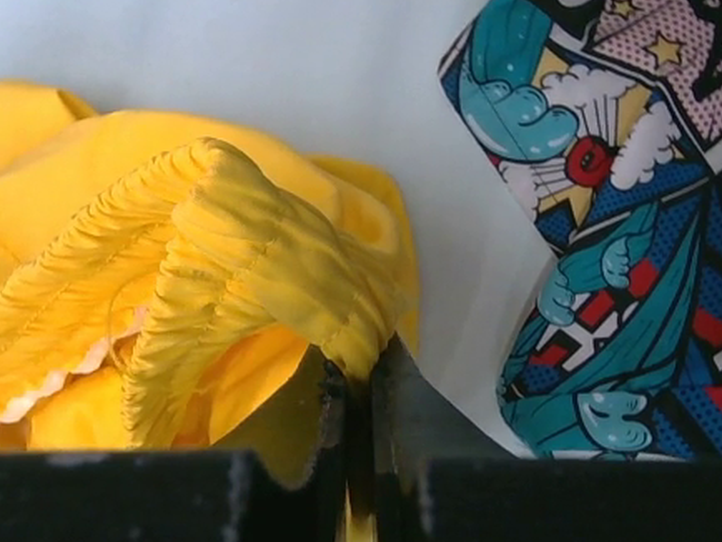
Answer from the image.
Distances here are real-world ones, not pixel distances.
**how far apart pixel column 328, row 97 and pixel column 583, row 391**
8.5 in

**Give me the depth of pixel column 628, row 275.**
11.8 in

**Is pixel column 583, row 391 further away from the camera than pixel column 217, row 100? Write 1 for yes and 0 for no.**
0

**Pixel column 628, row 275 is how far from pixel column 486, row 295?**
2.8 in

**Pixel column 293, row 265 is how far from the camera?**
4.3 in

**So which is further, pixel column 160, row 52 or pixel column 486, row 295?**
Pixel column 160, row 52

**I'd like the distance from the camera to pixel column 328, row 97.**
15.0 in

